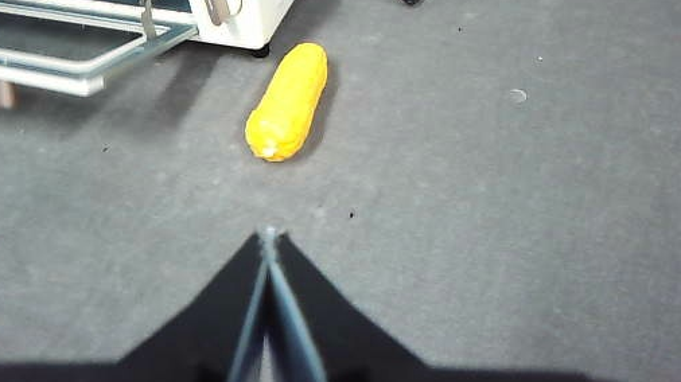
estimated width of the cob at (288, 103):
4.3 cm.
